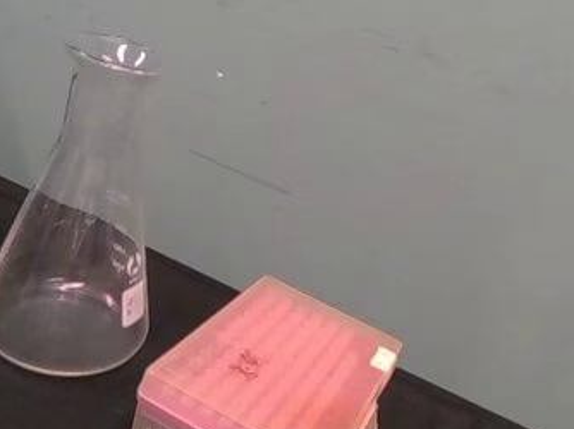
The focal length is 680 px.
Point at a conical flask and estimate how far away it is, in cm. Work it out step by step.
Position in the image: (76, 246)
Edge pixels: (41, 373), (154, 66)
Apparent size = sqrt((154 - 41)**2 + (373 - 66)**2) = 327 px
Physical size ~ 15.0 cm
Depth = focal length * physical size / apparent size = 680 * 15.0 / 327 = 31.2 cm
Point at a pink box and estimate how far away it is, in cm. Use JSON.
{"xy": [265, 409], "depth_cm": 26.7}
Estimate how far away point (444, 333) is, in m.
0.662
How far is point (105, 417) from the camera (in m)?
0.307
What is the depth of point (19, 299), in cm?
30.7
